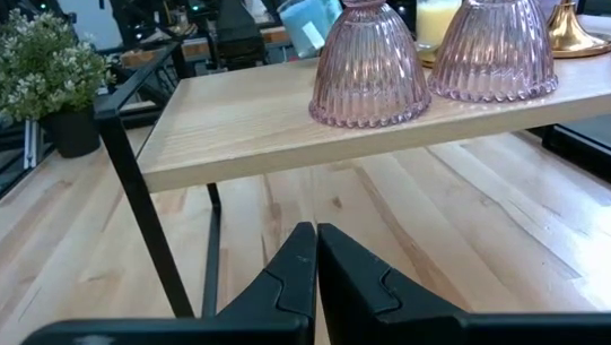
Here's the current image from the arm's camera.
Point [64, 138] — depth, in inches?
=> 22.4in.
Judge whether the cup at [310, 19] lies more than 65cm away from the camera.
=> No.
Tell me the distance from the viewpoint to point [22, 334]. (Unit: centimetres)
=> 27.8cm.
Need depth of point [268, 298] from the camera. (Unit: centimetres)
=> 6.4cm.
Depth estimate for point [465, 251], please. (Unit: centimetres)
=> 31.2cm.
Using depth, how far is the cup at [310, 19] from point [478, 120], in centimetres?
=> 17.6cm.
